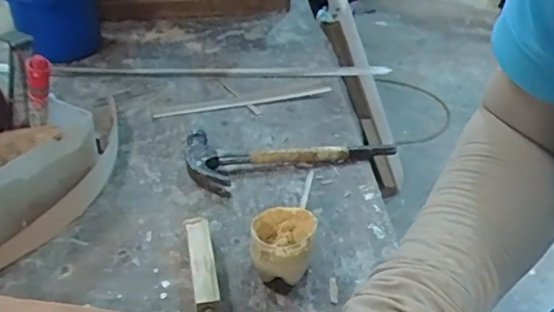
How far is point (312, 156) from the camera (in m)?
0.604
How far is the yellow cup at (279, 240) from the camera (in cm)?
46.9
